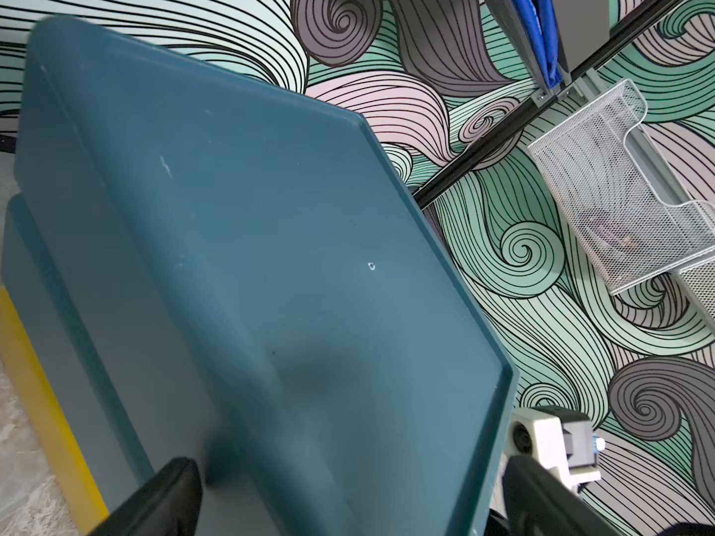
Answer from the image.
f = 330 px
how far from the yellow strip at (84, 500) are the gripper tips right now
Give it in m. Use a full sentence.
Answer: From the end effector fingertips to the yellow strip at (84, 500) it is 0.196 metres.
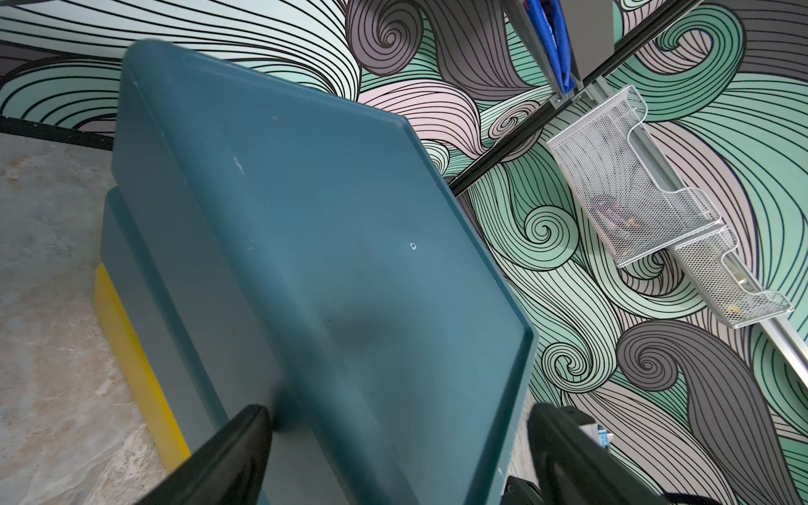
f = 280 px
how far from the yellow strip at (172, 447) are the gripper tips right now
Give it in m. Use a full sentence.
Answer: From the end effector fingertips to the yellow strip at (172, 447) it is 0.200 metres.
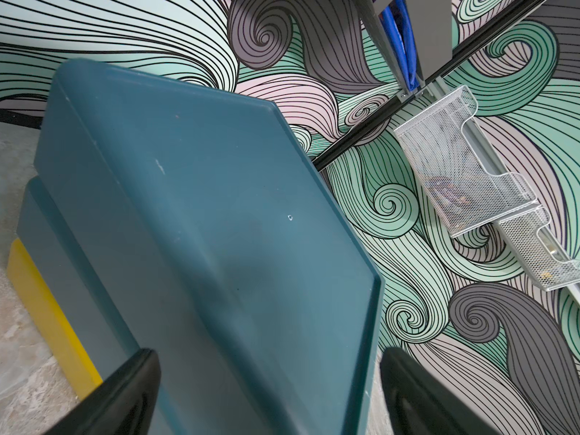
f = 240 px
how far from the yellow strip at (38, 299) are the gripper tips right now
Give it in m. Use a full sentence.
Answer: From the end effector fingertips to the yellow strip at (38, 299) it is 0.217 metres.
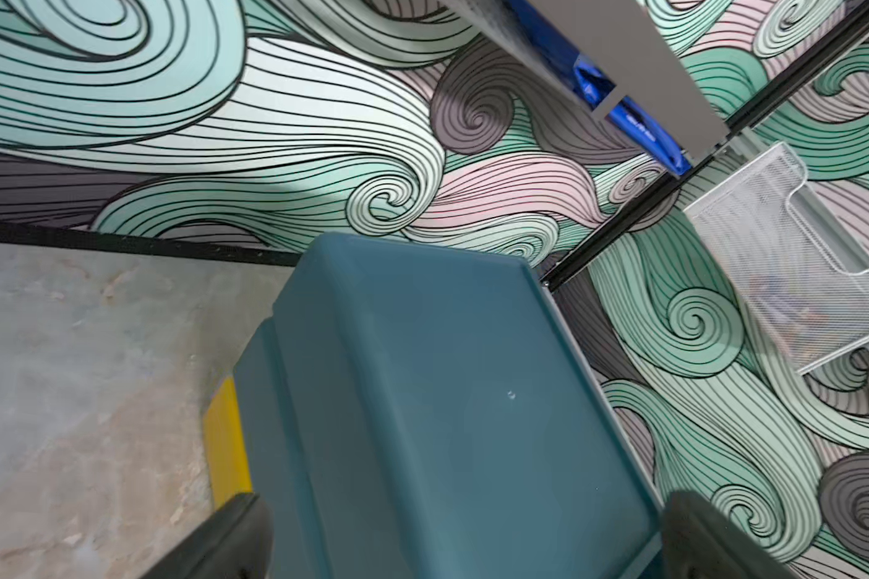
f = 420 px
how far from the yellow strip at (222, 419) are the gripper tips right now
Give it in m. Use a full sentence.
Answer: From the end effector fingertips to the yellow strip at (222, 419) it is 0.279 metres.
